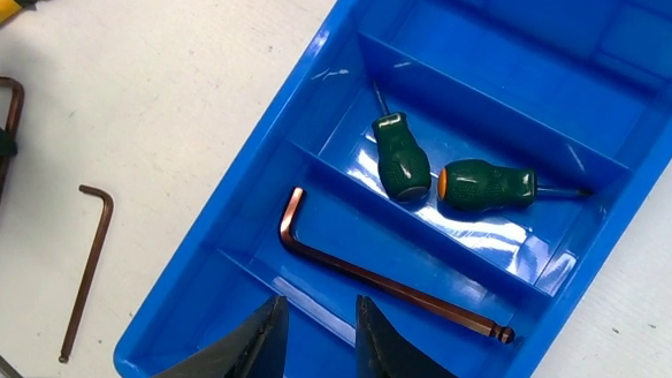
1. Camera view: the tray at [567, 75] left or right of the gripper?
Right
2. Does reaching the brown hex key at [475, 323] mean moving the hand left or right?
Right
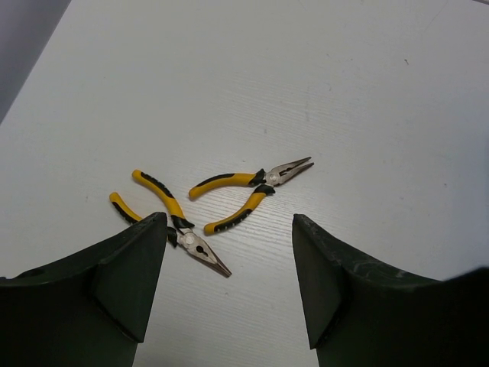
3. Camera view: the yellow-handled pliers at [182, 236] left or right of the gripper?
Left
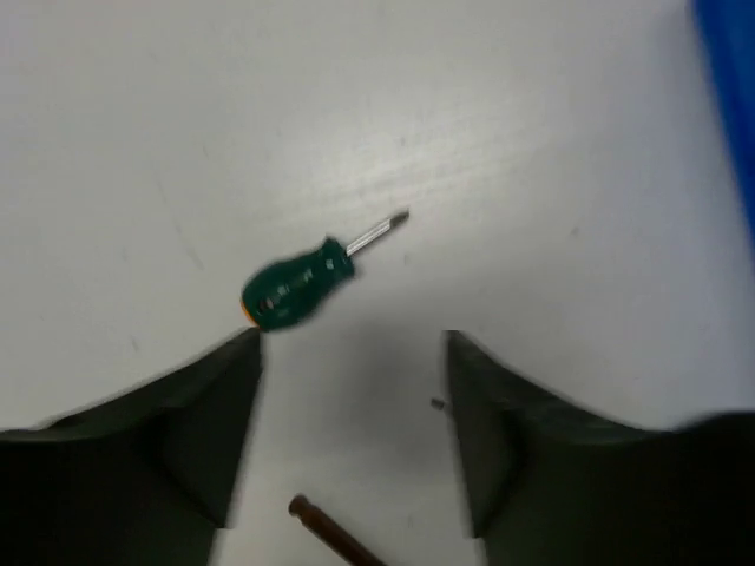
4. Camera view: the blue tray at [724, 20] left or right of the gripper?
Right
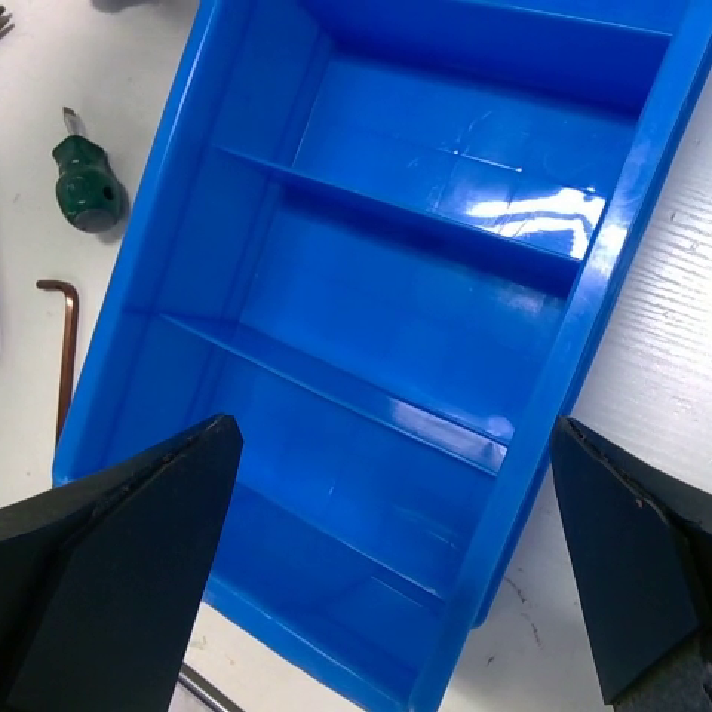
5. Camera view: the blue tray at [370, 117] left or right of the gripper?
Left
